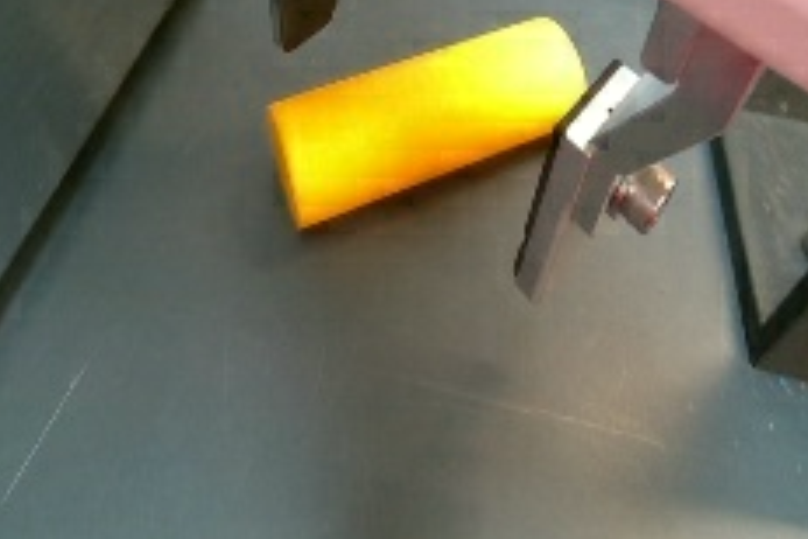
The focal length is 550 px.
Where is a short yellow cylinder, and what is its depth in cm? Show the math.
Position in the image: (344, 145)
Edge pixels: (281, 168), (583, 67)
Span in the image = sqrt((583 - 281)^2 + (168 - 67)^2) = 318 px
Actual span: about 10.1 cm
Distance from the camera = focal length * actual span / span in the image = 550 * 10.1 / 318 = 17.5 cm
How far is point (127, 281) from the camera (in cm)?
16.1
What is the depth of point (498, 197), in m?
0.180
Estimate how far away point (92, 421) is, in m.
0.140
